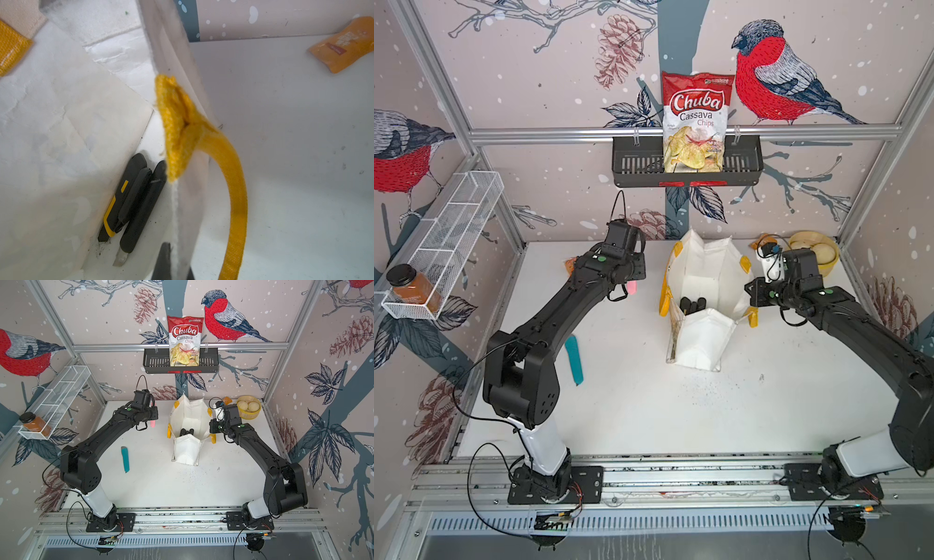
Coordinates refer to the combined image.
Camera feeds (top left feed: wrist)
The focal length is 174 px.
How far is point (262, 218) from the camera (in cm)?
24.1
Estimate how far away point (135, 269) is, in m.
0.268
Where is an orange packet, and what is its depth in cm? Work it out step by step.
Location: (350, 43)
Edge pixels: (343, 28), (360, 58)
Size in pixels = sqrt((360 - 343)^2 + (58 - 28)^2) = 34 px
Real size: about 5.6 cm
Depth = focal length * real size / size in pixels = 174 * 5.6 / 34 = 28.7 cm
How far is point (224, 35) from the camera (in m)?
0.404
